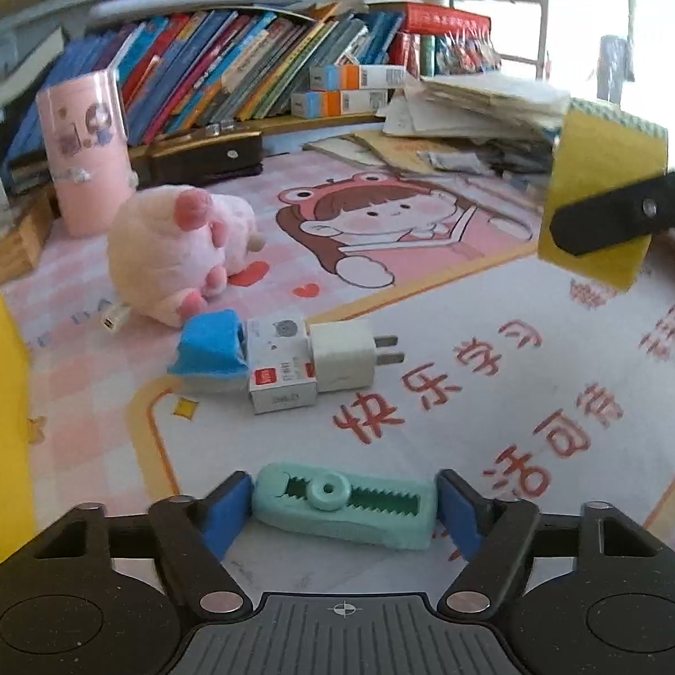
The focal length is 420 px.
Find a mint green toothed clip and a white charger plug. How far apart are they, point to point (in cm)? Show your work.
Mint green toothed clip: pixel (344, 505), depth ≈ 12.8 cm
White charger plug: pixel (350, 356), depth ≈ 18.6 cm
Offset across the image ≈ 5.0 cm
Depth offset = 18.6 − 12.8 = 5.8 cm
Distance = √(offset across the image² + depth offset²) = √(5.0² + 5.8²) = 7.7 cm
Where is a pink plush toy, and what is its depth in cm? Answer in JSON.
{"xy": [176, 248], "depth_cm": 20.3}
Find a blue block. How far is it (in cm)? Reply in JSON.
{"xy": [210, 344], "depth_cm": 18.7}
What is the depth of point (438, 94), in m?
0.49
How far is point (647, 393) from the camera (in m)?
0.20
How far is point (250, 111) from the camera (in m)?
0.52
